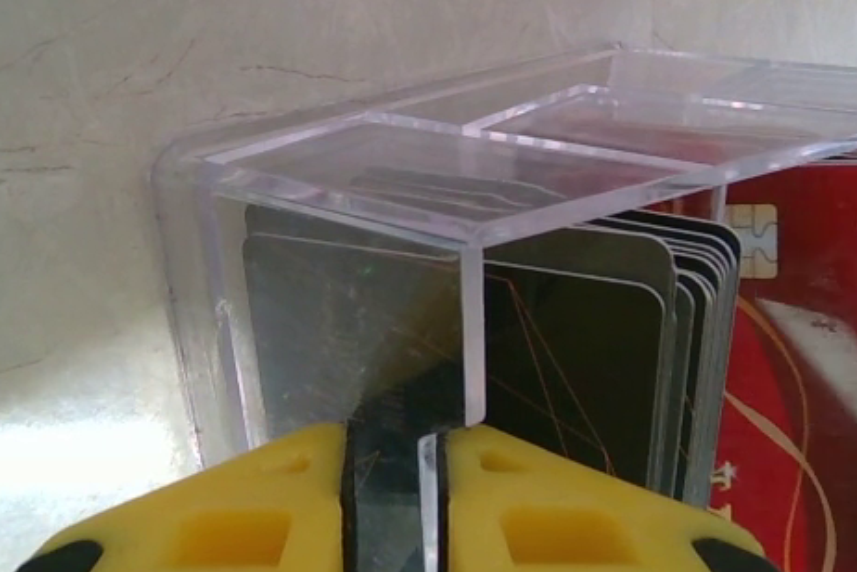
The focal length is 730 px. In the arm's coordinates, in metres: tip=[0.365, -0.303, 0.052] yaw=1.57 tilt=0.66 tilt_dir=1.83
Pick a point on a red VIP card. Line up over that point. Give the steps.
Red VIP card: at (850, 390)
Spot straight below the gripper: (388, 458)
Gap right in the picture: about 0.055 m
Gap up in the picture: about 0.005 m
Picture right, in the arm's axes = (cos(yaw), sin(yaw)) = (cos(1.57), sin(1.57)) = (0.001, 1.000)
Picture up, in the arm's axes = (-sin(yaw), cos(yaw)) = (-1.000, 0.001)
Move = gap right * picture right + gap up * picture up = 0.055 * (0.001, 1.000) + 0.005 * (-1.000, 0.001) = (-0.005, 0.055) m
New position = tip + move = (0.365, -0.303) + (-0.005, 0.055) = (0.360, -0.248) m
Distance to move = sqrt((-0.005)^2 + 0.055^2) = 0.055 m
Lined up already (within 0.02 m)? 0.055 >= 0.02, so no
